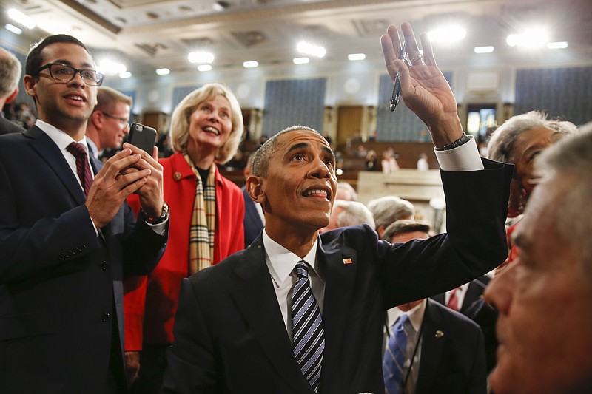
depth check: the striped tie at 306,328 vs the spot at 73,138, which is farther
Answer: the spot at 73,138
Looking at this photo, what's the depth of the blonde woman? A rough figure will do.
Answer: 2.1 meters
How far into the scene is the red patterned tie at 81,165, counting from the camera? A rough figure will do.
Answer: 1.9 meters
